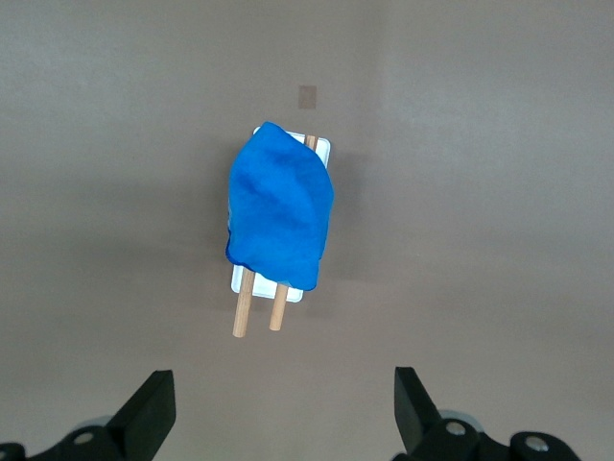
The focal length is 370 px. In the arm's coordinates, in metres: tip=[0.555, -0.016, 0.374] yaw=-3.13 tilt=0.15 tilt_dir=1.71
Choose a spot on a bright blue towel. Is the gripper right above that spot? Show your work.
Bright blue towel: pixel (280, 204)
Spot straight below the gripper: (295, 244)
Gap right in the picture ≈ -0.015 m
Gap up in the picture ≈ 0.040 m
Picture right, in the arm's axes = (cos(yaw), sin(yaw)) = (cos(-3.13), sin(-3.13)) = (-1.000, -0.012)
Picture up, in the arm's axes = (-sin(yaw), cos(yaw)) = (0.012, -1.000)
Move = gap right * picture right + gap up * picture up = -0.015 * (-1.000, -0.012) + 0.040 * (0.012, -1.000) = (0.015, -0.040) m
Target = tip + move = (0.555, -0.016) + (0.015, -0.040) = (0.570, -0.056) m
Distance to move = sqrt(0.015^2 + (-0.040)^2) = 0.043 m
Lined up (within 0.02 m)? 0.043 >= 0.02, so no
